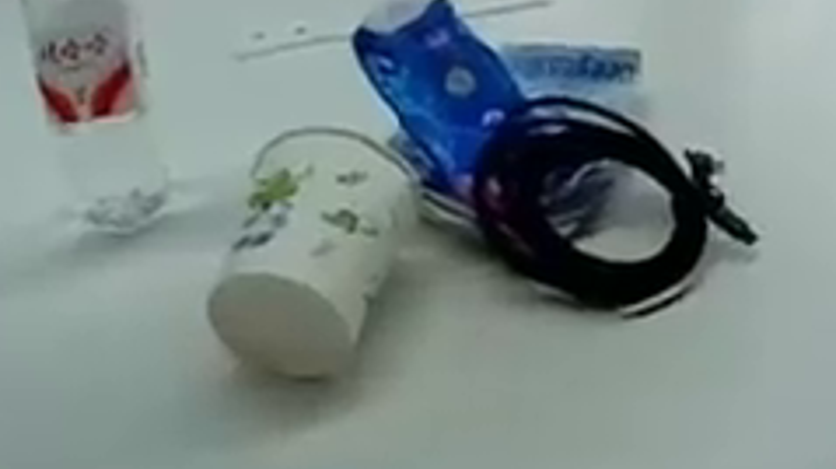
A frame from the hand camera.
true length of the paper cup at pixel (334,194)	9.8 centimeters
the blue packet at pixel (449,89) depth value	37.7 centimeters
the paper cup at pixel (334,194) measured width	5.2 centimeters
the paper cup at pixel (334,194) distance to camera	26.8 centimeters
